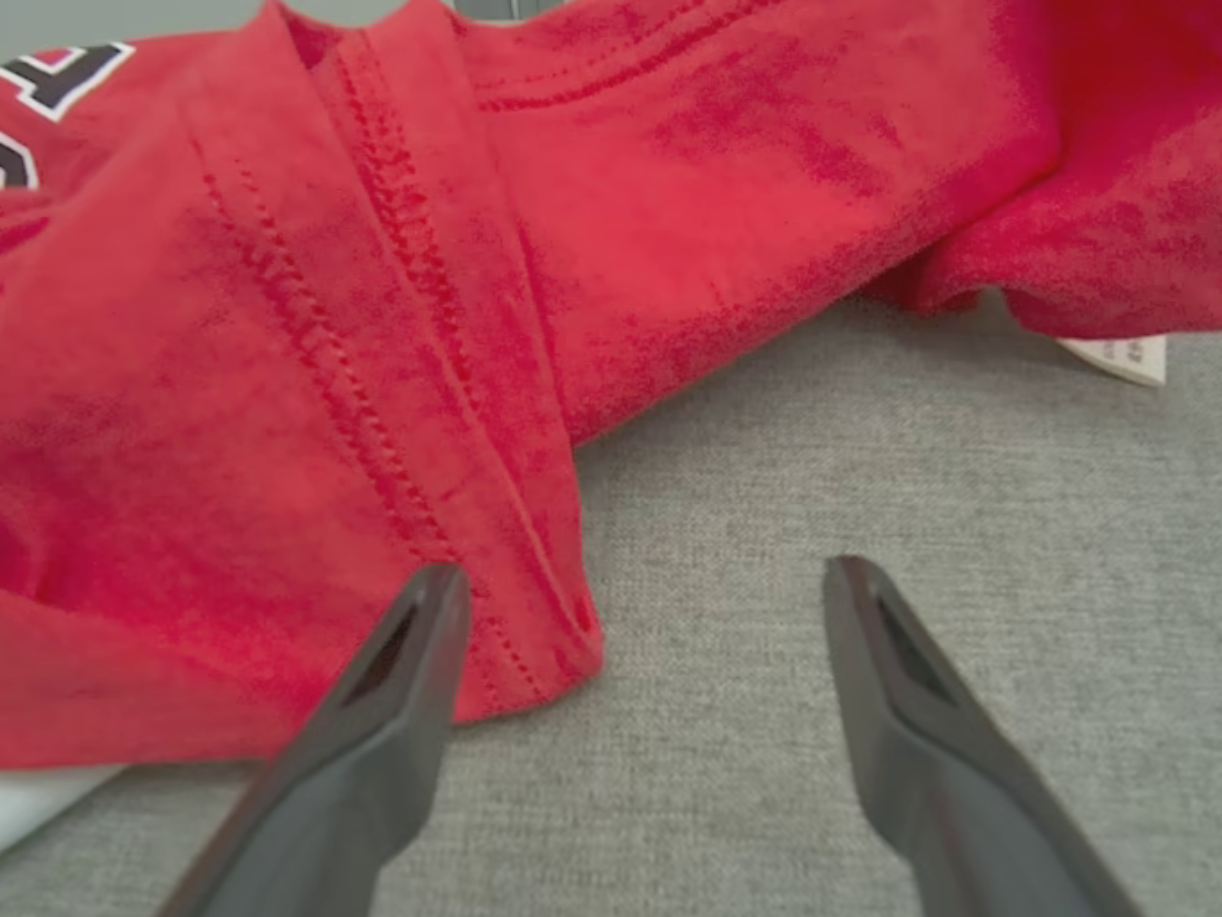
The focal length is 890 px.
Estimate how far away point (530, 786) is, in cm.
12.6
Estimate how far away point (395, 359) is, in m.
0.12
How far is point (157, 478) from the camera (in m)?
0.11
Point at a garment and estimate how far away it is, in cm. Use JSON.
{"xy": [151, 341], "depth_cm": 11.0}
